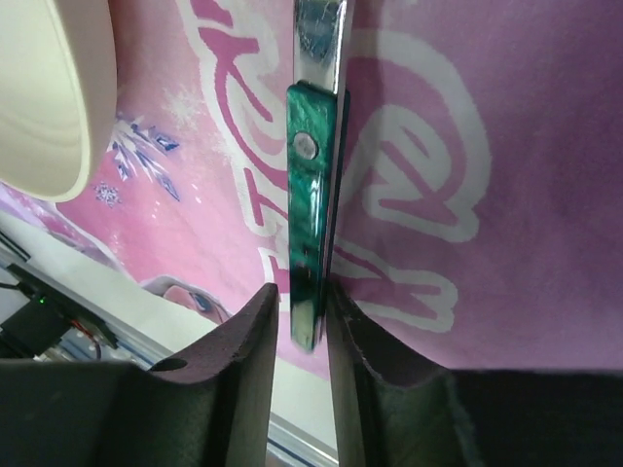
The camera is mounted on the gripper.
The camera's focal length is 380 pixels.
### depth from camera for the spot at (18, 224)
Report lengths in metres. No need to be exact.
Close to 0.35 metres.

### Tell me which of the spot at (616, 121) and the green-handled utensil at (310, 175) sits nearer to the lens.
That would be the spot at (616, 121).

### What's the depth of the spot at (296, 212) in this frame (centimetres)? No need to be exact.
I'd estimate 10 centimetres.

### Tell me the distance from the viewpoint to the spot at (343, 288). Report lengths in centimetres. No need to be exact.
Its depth is about 14 centimetres.

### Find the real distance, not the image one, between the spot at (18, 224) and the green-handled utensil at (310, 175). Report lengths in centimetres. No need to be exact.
Around 37 centimetres, point to point.

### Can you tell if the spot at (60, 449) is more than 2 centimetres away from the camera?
yep

